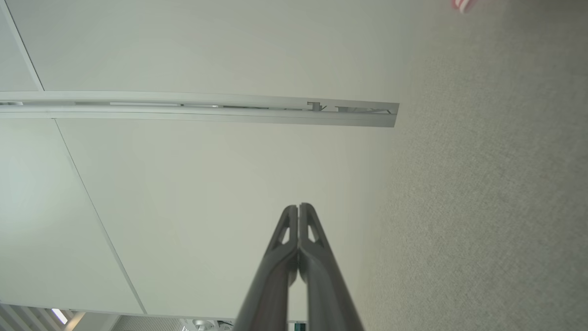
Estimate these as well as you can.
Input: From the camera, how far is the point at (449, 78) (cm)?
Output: 24.4 centimeters
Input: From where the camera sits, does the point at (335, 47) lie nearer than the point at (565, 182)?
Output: No
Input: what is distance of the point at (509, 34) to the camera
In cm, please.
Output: 16.8 centimeters
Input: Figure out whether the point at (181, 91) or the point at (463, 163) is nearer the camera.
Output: The point at (463, 163)
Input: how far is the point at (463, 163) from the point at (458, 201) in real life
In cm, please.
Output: 3.4 centimeters
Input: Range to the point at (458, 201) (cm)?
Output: 21.2 centimeters
